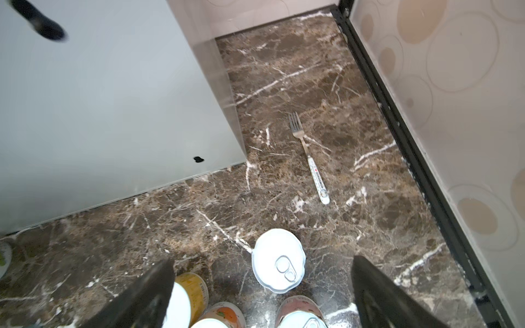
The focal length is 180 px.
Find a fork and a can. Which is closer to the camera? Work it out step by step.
Fork: pixel (296, 126), depth ≈ 37.8 cm
Can: pixel (298, 312), depth ≈ 23.2 cm
Depths: 23.2 < 37.8
Answer: can
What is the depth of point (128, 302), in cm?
6.6
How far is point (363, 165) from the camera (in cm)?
33.8
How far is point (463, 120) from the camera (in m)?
0.30
